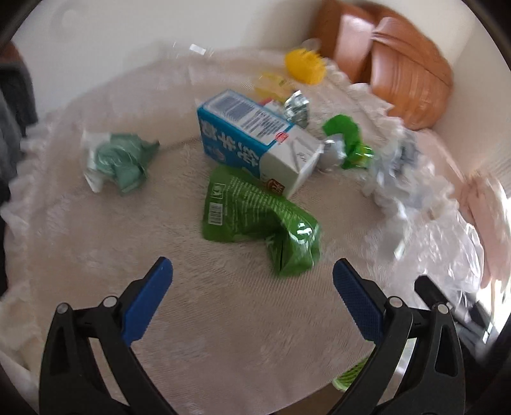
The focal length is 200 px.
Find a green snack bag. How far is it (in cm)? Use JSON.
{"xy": [240, 211], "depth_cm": 15.8}
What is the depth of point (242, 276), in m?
0.16
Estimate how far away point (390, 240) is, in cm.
19.5
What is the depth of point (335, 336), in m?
0.15
